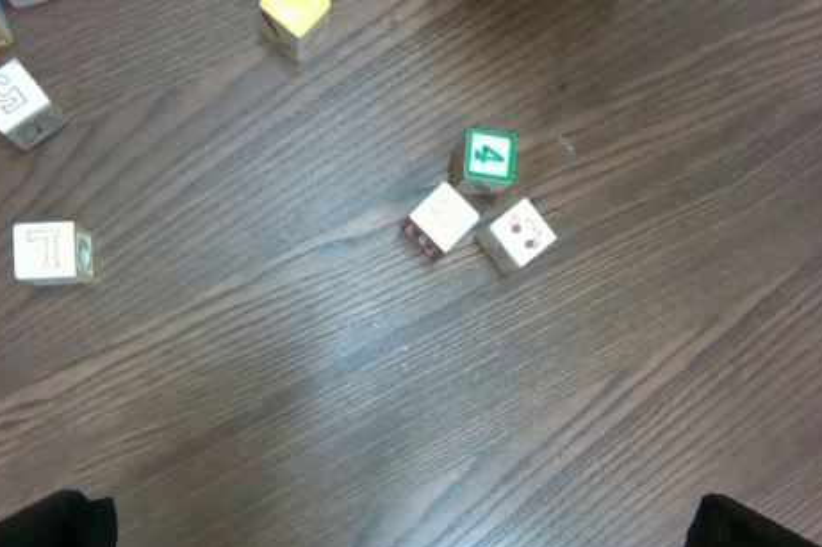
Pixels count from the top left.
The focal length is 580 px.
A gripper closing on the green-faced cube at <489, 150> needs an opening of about 4cm.
